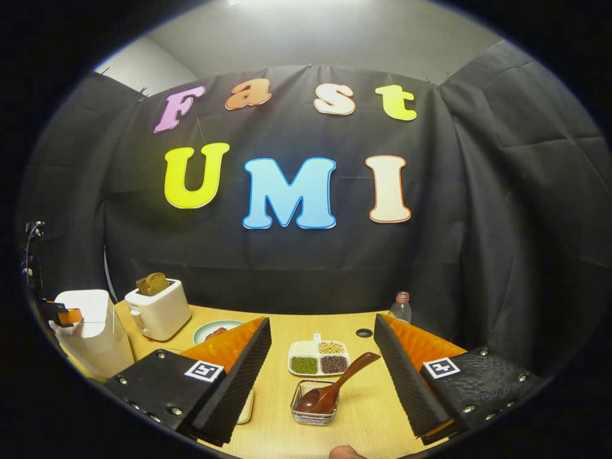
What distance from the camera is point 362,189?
0.73m

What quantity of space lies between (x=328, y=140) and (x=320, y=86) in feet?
1.26

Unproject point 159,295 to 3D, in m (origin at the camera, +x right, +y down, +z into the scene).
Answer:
(-0.423, 0.209, 0.443)

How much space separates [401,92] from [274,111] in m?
0.68

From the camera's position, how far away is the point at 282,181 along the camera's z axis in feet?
2.40

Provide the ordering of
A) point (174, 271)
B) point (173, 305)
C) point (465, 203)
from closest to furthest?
point (173, 305), point (465, 203), point (174, 271)

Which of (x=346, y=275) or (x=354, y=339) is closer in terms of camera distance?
(x=354, y=339)

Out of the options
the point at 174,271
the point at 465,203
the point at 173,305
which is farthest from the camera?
the point at 174,271

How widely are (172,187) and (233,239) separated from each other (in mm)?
379

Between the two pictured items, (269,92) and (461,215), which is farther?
(269,92)

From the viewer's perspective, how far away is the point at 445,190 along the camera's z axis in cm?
66.5

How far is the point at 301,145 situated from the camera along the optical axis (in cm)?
73.6

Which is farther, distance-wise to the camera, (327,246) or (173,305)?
(327,246)

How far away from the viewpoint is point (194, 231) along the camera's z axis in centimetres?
72.3

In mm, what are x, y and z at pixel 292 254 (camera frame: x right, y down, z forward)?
(-48, 100, 732)

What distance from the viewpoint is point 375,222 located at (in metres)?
0.73

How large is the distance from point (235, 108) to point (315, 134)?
0.40 metres

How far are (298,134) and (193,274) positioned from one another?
0.76 metres

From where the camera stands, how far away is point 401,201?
0.72m

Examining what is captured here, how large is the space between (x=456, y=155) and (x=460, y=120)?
25.3cm

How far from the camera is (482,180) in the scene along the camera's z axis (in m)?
0.55

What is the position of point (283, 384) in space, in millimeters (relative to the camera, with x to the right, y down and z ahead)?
(-59, 388, 327)

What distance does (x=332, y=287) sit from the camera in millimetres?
731
